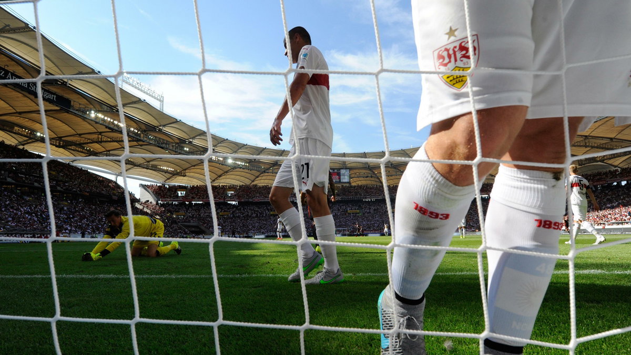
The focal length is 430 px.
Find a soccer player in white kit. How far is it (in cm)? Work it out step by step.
Position in the image: (309, 169)
Endpoints: (302, 28), (313, 282)
Size in pixels = √((313 − 302)² + (282 − 28)²) = 254 px
Physical size ≈ 168.7 cm
Distance from the camera = focal length × physical size / size in pixels = 430 × 168.7 / 254 = 285.6 cm
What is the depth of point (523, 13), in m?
1.173
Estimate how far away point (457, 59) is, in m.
1.210
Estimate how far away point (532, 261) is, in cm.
128.1
